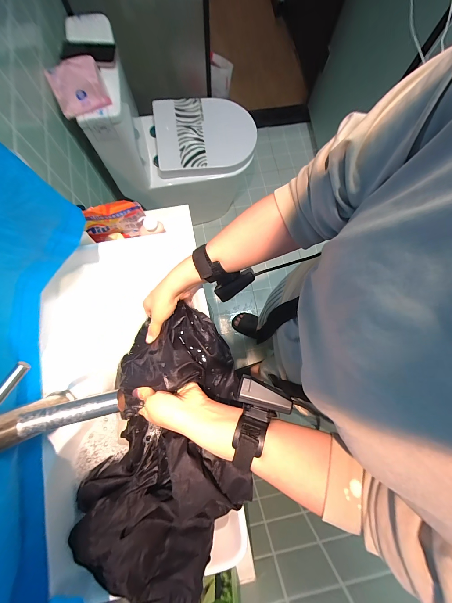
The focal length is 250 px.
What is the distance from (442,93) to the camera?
0.16m

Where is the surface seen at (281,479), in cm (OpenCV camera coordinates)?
(5.9, 19.1, 27.1)

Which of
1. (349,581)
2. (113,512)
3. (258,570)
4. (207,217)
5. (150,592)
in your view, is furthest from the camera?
(207,217)

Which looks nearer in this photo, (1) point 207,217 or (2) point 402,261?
(2) point 402,261

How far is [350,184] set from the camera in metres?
0.23

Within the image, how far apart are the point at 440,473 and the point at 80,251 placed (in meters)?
0.54

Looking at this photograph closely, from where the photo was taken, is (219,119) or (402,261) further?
(219,119)

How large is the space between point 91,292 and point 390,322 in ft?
1.72

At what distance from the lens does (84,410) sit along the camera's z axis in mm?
296

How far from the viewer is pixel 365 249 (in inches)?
7.78

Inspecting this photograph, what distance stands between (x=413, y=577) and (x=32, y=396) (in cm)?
47.8

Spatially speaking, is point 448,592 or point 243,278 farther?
point 243,278

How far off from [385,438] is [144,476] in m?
0.40

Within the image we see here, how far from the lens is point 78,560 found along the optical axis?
38.6 centimetres

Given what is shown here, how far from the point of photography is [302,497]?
0.26 m

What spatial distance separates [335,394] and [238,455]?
0.14 meters

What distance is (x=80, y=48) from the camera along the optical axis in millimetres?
832

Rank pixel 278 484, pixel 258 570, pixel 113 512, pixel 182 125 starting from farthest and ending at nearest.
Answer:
pixel 182 125, pixel 258 570, pixel 113 512, pixel 278 484

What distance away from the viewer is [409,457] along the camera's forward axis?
0.16 metres

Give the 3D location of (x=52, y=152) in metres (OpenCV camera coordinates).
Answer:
(-0.444, -0.381, 0.644)

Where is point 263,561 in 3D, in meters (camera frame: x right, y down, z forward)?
(0.077, 0.533, 0.517)

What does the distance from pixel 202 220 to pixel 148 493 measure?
127.1 cm

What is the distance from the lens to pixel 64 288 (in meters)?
0.49
